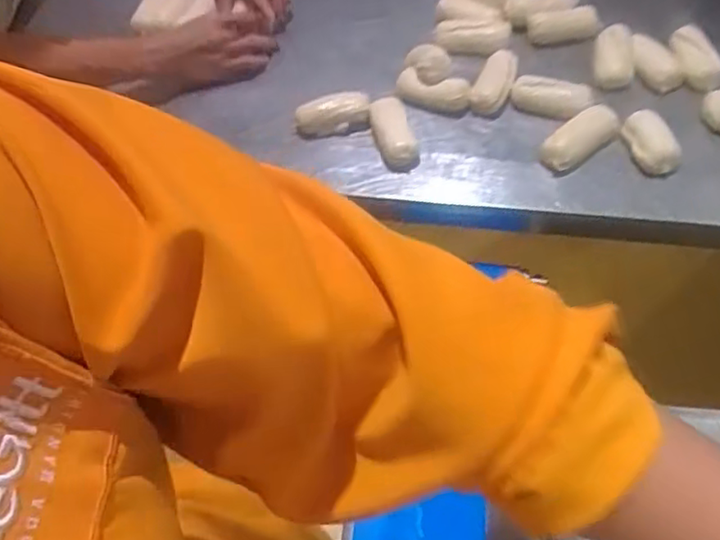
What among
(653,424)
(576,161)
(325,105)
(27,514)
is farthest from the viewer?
(325,105)

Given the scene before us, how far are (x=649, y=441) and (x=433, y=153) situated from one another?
1.643 ft

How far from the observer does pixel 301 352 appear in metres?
0.22

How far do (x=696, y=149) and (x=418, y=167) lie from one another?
0.31m

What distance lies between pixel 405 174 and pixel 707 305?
1.230 feet

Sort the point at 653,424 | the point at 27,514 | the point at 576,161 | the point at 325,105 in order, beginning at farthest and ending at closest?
1. the point at 325,105
2. the point at 576,161
3. the point at 653,424
4. the point at 27,514

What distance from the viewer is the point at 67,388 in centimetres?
21.1

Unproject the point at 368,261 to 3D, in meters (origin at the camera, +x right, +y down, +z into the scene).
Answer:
(0.004, -0.003, 0.255)

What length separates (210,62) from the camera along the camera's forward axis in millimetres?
804

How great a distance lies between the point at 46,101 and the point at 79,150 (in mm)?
21

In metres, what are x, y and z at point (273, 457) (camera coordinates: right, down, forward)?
(-0.035, 0.076, 0.255)

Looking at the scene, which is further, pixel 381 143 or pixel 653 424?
pixel 381 143

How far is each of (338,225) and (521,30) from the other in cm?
62.1

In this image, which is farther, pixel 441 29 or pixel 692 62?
pixel 441 29

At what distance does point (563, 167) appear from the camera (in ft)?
2.13

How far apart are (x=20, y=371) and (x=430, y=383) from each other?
0.13m

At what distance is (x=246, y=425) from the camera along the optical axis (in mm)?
252

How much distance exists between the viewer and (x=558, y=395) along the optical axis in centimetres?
22.3

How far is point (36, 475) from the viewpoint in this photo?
200 mm

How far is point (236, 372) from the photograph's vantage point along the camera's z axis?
22.6 centimetres

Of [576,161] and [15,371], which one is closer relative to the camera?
[15,371]

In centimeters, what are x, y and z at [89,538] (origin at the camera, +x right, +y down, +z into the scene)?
(-8.8, 8.7, 20.8)

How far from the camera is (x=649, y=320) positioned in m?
0.71
